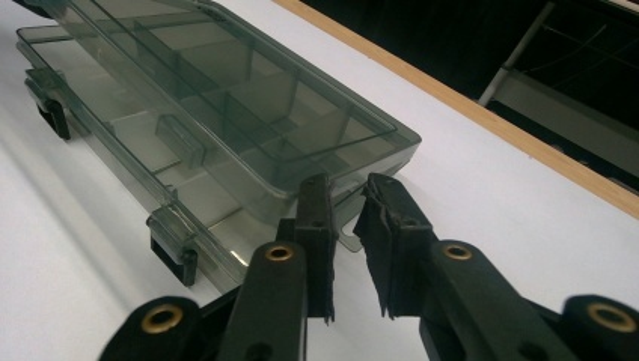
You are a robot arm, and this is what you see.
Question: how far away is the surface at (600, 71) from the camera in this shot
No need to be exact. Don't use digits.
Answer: one hundred thirty-nine centimetres

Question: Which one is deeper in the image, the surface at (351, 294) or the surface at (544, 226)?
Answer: the surface at (544, 226)

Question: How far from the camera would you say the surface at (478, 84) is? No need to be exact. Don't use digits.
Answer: one hundred ninety centimetres

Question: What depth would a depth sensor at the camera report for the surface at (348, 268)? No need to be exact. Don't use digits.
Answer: eighteen centimetres

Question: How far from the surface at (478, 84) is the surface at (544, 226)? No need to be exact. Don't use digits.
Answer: one hundred ninety-two centimetres

